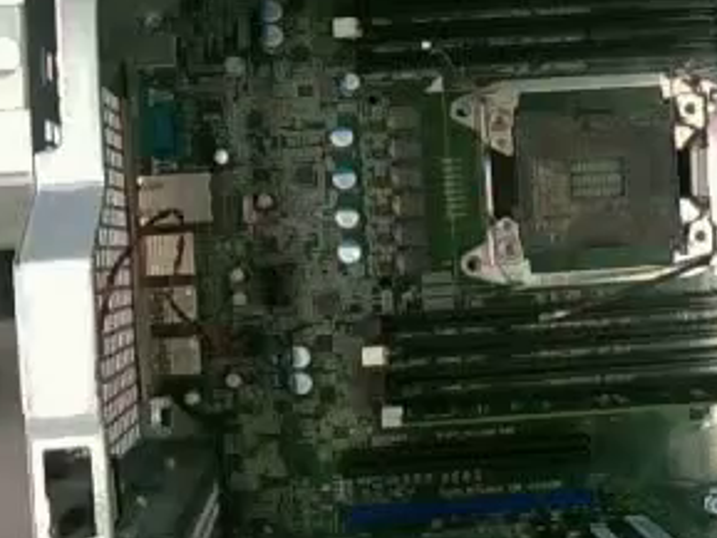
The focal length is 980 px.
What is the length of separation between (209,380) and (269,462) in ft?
0.121

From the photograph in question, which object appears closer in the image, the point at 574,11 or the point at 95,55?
the point at 95,55

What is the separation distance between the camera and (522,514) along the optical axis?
1.121 ft

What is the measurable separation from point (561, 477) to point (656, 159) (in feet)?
0.396

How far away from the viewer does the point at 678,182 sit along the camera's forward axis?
1.171ft

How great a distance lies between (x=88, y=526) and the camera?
0.678 ft

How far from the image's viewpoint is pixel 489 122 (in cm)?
35.4

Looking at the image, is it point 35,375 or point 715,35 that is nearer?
point 35,375

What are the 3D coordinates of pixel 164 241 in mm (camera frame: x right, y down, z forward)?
(-64, -9, 327)

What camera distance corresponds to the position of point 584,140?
35.7 cm

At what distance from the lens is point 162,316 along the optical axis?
0.339m

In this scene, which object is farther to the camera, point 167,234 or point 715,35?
point 715,35

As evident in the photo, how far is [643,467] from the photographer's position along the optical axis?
364 millimetres

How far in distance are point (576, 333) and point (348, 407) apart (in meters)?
0.087

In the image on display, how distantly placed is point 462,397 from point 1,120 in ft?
0.665

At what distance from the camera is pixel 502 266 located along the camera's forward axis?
0.358m

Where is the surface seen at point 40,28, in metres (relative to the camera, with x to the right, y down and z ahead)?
(-0.072, -0.055, 0.219)

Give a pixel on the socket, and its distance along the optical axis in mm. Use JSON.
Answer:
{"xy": [589, 177], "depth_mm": 358}
